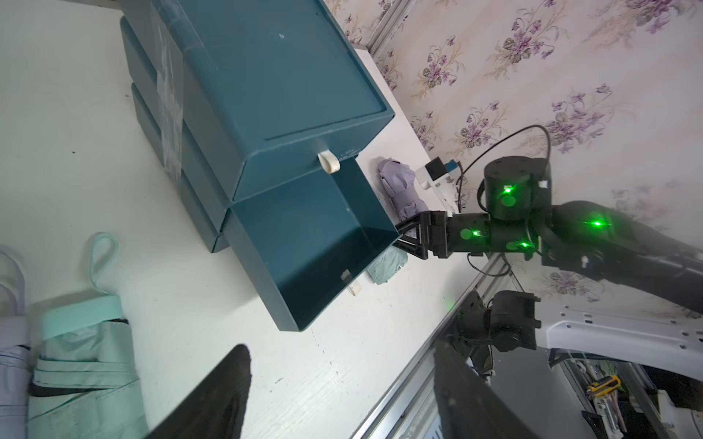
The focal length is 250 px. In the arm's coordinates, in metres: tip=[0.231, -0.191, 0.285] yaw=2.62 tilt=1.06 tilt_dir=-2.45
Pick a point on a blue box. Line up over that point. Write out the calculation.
Blue box: at (284, 98)
Spot straight below the gripper: (228, 358)
Offset right in the picture ≈ -0.029 m, ignoring height (the point only appears right of the landing spot because of the viewpoint)
Offset up in the picture ≈ 0.178 m
Picture right, in the arm's axes = (cos(yaw), sin(yaw)) = (cos(2.62), sin(2.62)) = (-0.867, 0.498)
Picture up, in the arm's axes = (-sin(yaw), cos(yaw)) = (-0.498, -0.867)
Move = offset right × picture right + offset up × picture up = -0.029 × (-0.867, 0.498) + 0.178 × (-0.498, -0.867) = (-0.064, -0.169) m
Target = tip + move = (0.231, -0.191) + (-0.064, -0.169) = (0.167, -0.360) m
Distance to move = √((-0.064)² + (-0.169)²) = 0.181 m
Lined up to begin with (within 0.02 m)? 0.181 ≥ 0.02, so no
